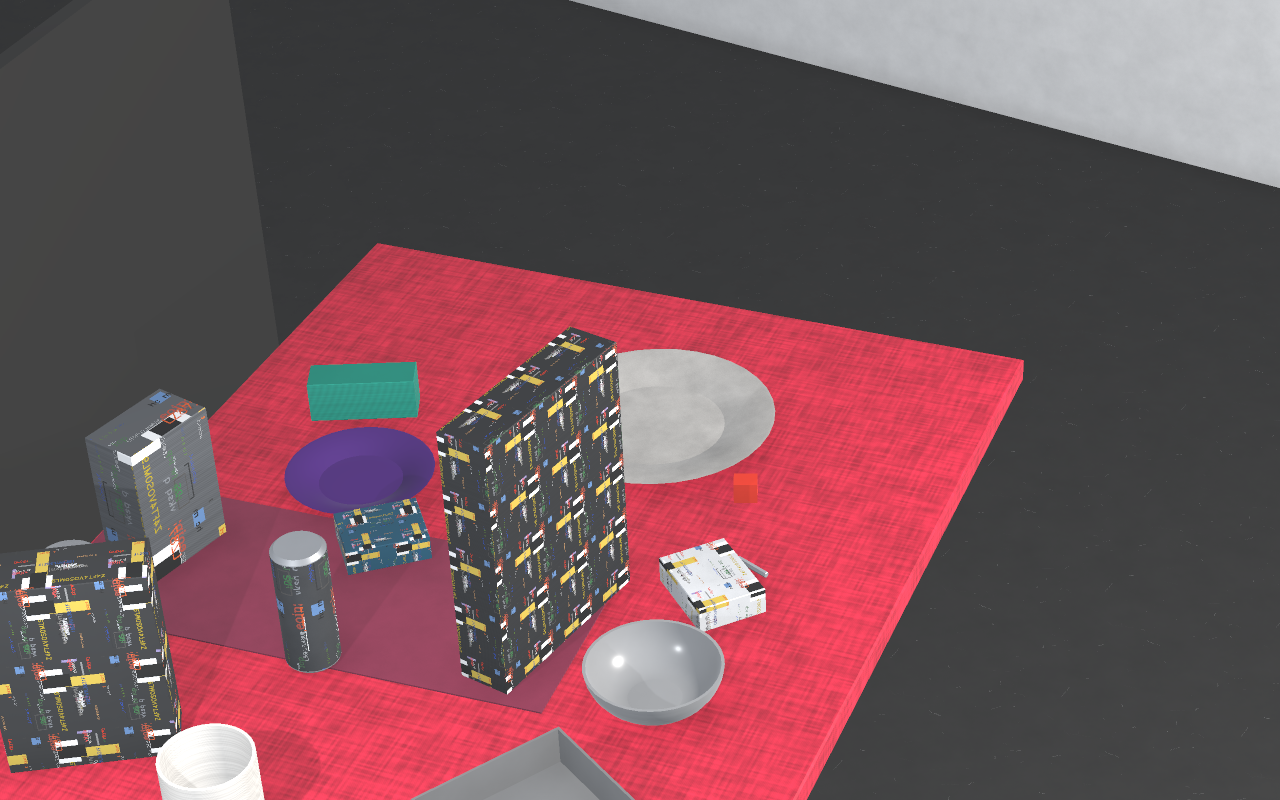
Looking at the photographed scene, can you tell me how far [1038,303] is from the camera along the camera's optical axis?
4.33 metres

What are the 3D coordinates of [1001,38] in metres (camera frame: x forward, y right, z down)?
(4.821, 0.688, -0.688)

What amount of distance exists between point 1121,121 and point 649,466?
7.786 feet

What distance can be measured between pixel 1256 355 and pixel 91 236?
84.02 inches

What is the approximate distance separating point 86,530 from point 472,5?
2.74 meters

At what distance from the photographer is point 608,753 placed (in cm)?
228.2

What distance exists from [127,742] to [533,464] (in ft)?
1.46

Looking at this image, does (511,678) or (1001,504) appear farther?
(1001,504)

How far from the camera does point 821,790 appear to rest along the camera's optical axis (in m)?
3.35

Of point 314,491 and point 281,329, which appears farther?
point 281,329

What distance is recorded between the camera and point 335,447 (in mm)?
2679

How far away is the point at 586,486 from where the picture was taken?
236.1 cm

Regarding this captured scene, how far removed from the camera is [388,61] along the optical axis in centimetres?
521.3

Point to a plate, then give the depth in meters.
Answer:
(359, 469), 2.656 meters

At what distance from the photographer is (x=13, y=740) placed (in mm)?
2272

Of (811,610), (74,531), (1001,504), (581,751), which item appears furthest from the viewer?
(1001,504)

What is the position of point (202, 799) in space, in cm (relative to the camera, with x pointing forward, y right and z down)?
(214.5, -37.0, 33.8)

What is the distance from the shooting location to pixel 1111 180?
467.5 cm
